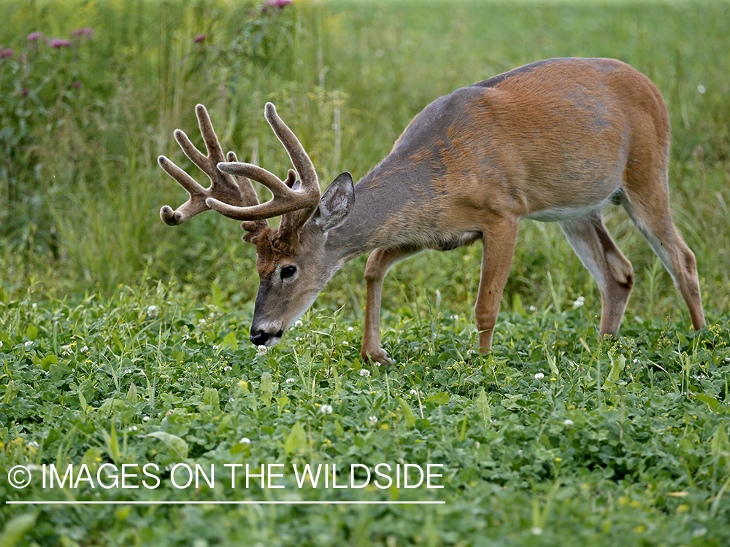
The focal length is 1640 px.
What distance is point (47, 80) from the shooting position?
14.9 meters

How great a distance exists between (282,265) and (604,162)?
239 cm

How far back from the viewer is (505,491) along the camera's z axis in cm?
594

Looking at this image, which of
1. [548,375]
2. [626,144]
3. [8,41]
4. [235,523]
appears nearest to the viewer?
[235,523]

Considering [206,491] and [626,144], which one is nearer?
[206,491]

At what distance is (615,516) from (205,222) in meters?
9.07

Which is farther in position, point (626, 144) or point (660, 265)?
point (660, 265)

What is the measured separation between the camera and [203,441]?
6.59 meters

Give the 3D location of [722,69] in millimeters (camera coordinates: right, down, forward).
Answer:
(4815, -2749, 22103)

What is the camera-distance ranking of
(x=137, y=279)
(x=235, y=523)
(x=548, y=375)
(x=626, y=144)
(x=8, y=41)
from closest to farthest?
(x=235, y=523), (x=548, y=375), (x=626, y=144), (x=137, y=279), (x=8, y=41)

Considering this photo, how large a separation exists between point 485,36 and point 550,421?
27.7m

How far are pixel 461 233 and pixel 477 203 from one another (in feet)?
0.90

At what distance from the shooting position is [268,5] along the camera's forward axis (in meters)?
15.0

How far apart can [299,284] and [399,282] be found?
4279 millimetres

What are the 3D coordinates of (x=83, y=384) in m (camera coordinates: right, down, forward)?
(-1.39, 0.55, 8.07)

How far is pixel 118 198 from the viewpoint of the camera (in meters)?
13.5

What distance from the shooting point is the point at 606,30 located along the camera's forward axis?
35167mm

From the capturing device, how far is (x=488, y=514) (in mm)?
5563

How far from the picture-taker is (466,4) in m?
42.3

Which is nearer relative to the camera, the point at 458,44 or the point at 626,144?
the point at 626,144

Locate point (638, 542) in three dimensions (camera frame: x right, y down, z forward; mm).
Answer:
(869, 855, 5213)

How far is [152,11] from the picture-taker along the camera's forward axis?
18.6 metres

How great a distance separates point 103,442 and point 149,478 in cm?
84
